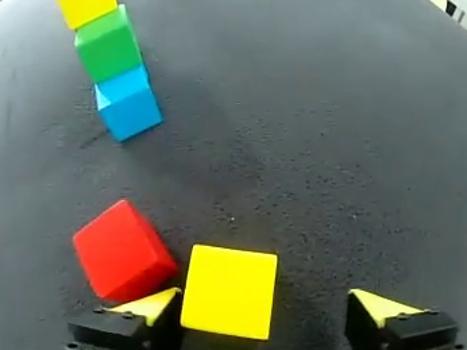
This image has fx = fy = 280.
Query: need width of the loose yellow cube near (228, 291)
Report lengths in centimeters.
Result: ~3.1 cm
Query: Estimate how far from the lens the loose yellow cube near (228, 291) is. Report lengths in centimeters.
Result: ~9.5 cm
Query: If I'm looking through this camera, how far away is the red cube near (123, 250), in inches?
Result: ~4.0 in
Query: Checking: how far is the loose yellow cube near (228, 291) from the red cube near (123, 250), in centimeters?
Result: ~4.5 cm
